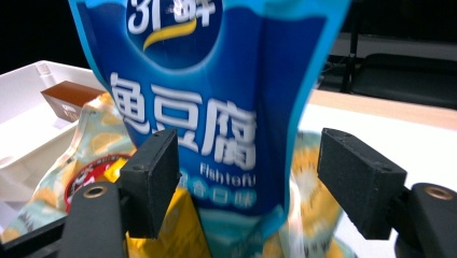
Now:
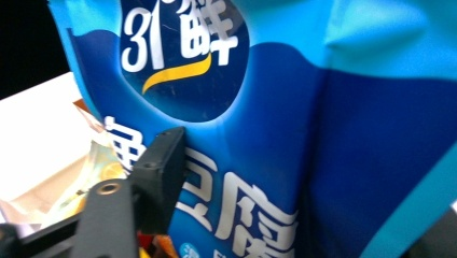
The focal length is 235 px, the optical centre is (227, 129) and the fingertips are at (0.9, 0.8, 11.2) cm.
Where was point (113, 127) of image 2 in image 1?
[117, 82]
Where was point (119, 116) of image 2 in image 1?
[121, 72]
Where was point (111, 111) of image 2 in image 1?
[115, 68]
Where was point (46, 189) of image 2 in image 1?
[35, 161]
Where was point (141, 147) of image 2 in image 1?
[140, 98]
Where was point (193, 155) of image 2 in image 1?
[182, 98]
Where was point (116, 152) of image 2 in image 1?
[120, 103]
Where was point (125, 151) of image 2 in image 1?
[127, 102]
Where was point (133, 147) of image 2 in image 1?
[133, 98]
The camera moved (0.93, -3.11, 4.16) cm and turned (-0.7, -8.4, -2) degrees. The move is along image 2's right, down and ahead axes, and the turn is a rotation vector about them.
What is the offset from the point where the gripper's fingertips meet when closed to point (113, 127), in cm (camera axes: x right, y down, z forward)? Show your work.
Same point in image 1: (117, 82)
Lens distortion: small
With the camera's turn undone = (117, 82) rotated by (0.7, 8.4, 2) degrees = (158, 79)
Disparity in y = 79 - 127 = -48 px
Pixels from centre = 79 - 129 = -50 px
Depth = (focal length × move down - pixels from centre × move ahead) / disparity = (235 × (-3.11) - (-50) × 4.16) / (-48) = (-730.85 - (-208)) / (-48) = -522.85 / (-48) = 10.9 cm
Right of the camera = (x - centre x) × depth / focal length = (113 - 227) × 10.9 / 235 = -5.3 cm
Down from the camera = (y - centre y) × depth / focal length = (127 - 129) × 10.9 / 235 = -0.1 cm
Offset = (right, down, depth) - fingertips = (-5.3, -0.1, 10.9) - (0.9, 0.8, 11.2) = (-6.2, -0.9, -0.3) cm
Between the fingers? no
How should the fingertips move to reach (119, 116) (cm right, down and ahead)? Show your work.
Same point in image 1: (121, 72)
Lens distortion: small
With the camera's turn undone = (121, 72) rotated by (0.7, 8.4, 2) degrees = (162, 69)
Disparity in y = 69 - 116 = -47 px
Pixels from centre = 69 - 129 = -60 px
Depth = (focal length × move down - pixels from centre × move ahead) / disparity = (235 × (-3.11) - (-60) × 4.16) / (-47) = (-730.85 - (-249.6)) / (-47) = -481.25 / (-47) = 10.2 cm
Right of the camera = (x - centre x) × depth / focal length = (119 - 227) × 10.2 / 235 = -4.7 cm
Down from the camera = (y - centre y) × depth / focal length = (116 - 129) × 10.2 / 235 = -0.6 cm
Offset = (right, down, depth) - fingertips = (-4.7, -0.6, 10.2) - (0.9, 0.8, 11.2) = (-5.6, -1.4, -1.0) cm
Between the fingers? no
